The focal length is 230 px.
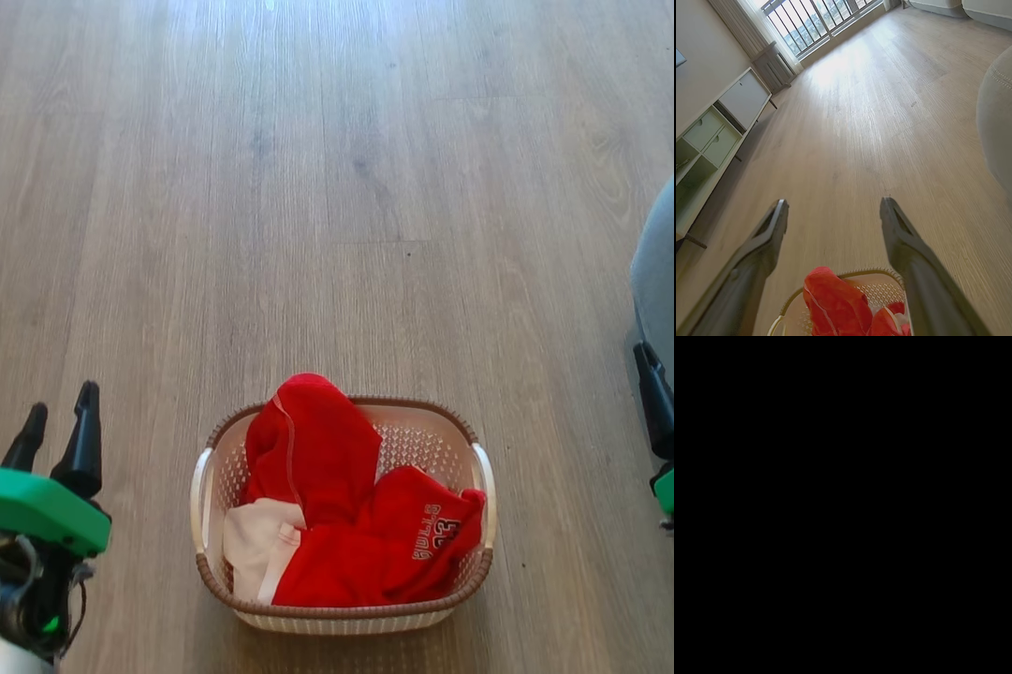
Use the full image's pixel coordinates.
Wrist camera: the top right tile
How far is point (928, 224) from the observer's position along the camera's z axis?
64.1 centimetres

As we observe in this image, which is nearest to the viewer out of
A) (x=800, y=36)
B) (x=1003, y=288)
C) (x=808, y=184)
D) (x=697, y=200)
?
(x=1003, y=288)

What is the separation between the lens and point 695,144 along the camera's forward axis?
56.56 inches

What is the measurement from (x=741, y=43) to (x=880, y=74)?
263.4cm

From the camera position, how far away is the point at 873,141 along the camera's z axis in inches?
42.43

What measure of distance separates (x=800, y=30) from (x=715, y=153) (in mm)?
2773

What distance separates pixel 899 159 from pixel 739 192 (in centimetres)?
116.6

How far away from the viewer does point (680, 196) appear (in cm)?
154.8

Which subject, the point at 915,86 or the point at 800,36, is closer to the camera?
the point at 915,86

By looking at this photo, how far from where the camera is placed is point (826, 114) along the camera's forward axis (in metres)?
1.670

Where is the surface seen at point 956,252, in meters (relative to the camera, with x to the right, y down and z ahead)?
(0.264, 0.200, 0.554)

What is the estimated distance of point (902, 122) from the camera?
105.7 cm

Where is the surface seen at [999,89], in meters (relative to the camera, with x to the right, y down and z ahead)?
(0.231, -0.116, 0.349)

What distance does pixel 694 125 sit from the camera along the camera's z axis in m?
1.491

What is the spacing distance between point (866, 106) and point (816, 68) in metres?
2.081

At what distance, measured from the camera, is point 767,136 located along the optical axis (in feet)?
6.887

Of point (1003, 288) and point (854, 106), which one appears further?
point (854, 106)
